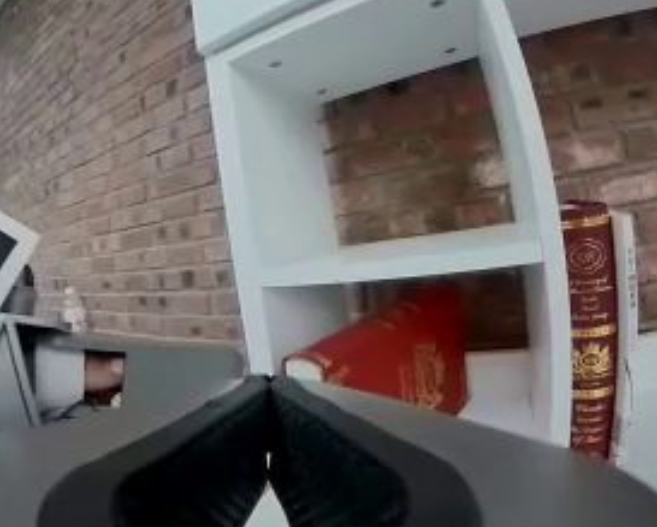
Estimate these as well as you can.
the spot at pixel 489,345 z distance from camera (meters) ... 0.571
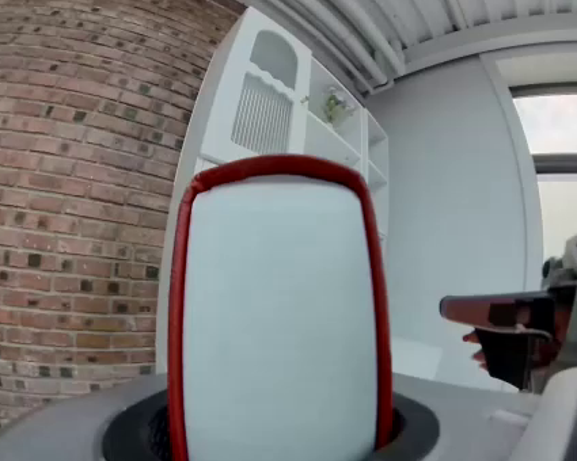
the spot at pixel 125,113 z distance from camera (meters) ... 0.550
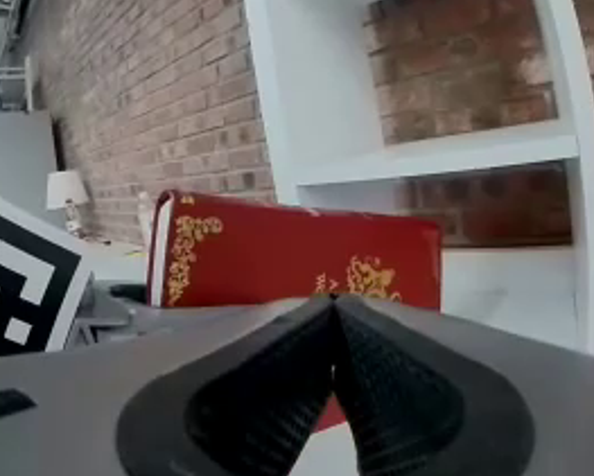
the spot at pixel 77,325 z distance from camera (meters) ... 0.150
